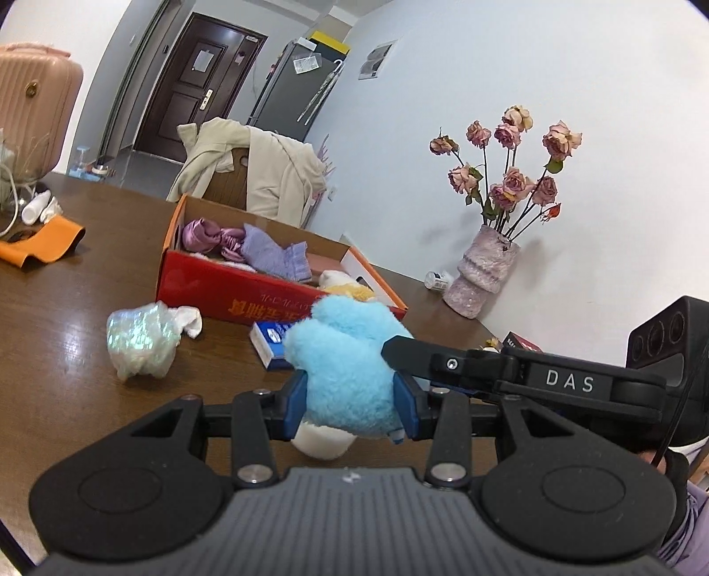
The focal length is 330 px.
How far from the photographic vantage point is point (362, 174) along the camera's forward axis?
1.724 m

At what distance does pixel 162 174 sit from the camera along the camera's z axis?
310.6 centimetres

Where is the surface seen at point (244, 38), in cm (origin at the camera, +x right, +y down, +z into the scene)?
(-144.9, -344.1, 325.4)

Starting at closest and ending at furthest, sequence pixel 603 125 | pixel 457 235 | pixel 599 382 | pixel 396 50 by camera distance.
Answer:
pixel 599 382
pixel 603 125
pixel 457 235
pixel 396 50

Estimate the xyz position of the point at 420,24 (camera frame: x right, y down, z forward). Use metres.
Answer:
(0.429, -1.735, 1.558)

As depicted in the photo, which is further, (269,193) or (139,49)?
(139,49)

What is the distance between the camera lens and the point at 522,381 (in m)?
0.114

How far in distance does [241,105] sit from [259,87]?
357mm

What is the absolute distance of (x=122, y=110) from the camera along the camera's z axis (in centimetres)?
265.0

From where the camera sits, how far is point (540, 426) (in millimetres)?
79

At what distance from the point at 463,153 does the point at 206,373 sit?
3.739 ft

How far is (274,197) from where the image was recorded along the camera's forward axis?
114.1 cm

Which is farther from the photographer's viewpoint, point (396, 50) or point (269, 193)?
point (396, 50)

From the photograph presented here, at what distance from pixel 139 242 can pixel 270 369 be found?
0.947 ft

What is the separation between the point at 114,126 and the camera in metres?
2.659

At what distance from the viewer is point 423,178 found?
49.98 inches

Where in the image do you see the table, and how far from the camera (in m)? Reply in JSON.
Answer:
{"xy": [88, 274], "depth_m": 0.294}

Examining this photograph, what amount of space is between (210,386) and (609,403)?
0.290 meters
